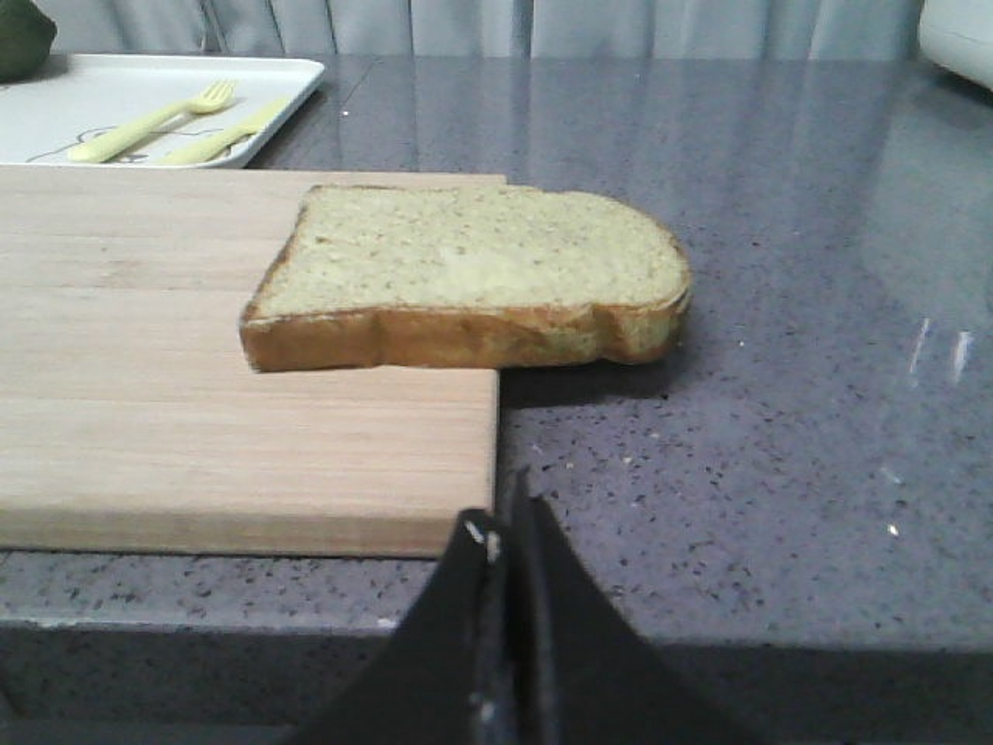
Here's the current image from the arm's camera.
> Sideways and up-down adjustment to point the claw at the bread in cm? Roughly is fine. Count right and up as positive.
[-1, 1]
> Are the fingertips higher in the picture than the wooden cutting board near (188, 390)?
no
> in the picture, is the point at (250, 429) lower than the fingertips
no
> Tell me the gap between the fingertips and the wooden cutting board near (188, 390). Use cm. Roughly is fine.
14
